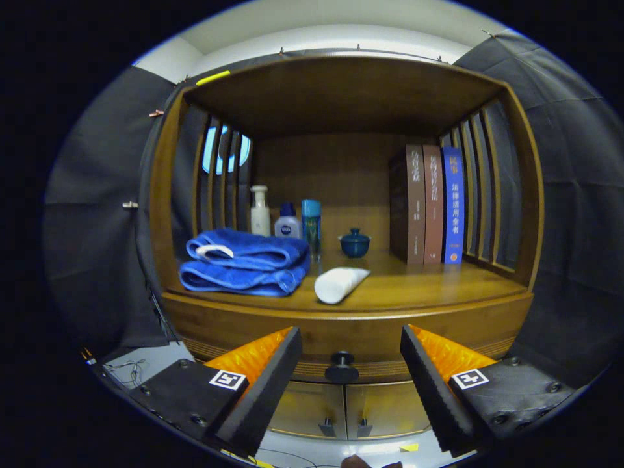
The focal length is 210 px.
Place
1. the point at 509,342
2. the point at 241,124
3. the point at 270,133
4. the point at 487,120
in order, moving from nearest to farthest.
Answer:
the point at 509,342
the point at 487,120
the point at 241,124
the point at 270,133

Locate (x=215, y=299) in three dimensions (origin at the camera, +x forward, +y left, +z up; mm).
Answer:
(250, 132, -96)

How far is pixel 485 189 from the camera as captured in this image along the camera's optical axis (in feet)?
0.97

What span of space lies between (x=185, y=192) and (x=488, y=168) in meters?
1.20

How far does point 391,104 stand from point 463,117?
173 millimetres

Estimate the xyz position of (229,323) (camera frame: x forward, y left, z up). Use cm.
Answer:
(23.5, 11.1, -12.6)

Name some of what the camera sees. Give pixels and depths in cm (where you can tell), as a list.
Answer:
- countertop [426,286]: 25.9 cm
- white pump bottle [260,211]: 45.8 cm
- round dark knob [341,368]
- dark blue lidded cup [355,244]: 44.1 cm
- folded blue towel [244,263]: 27.7 cm
- white tube [338,284]: 22.5 cm

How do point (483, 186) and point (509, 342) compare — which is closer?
point (509, 342)

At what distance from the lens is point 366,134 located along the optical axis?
1.711 feet

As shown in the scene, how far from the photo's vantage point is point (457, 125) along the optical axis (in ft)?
1.16

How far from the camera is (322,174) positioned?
0.55 metres

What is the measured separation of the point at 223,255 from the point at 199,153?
24.0cm

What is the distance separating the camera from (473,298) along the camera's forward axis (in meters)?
0.19

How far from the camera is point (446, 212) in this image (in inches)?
13.81

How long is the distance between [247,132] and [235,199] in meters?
0.21

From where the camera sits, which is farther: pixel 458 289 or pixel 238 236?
pixel 238 236

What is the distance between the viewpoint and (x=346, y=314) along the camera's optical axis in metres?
0.21

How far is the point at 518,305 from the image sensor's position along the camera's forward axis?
0.529ft
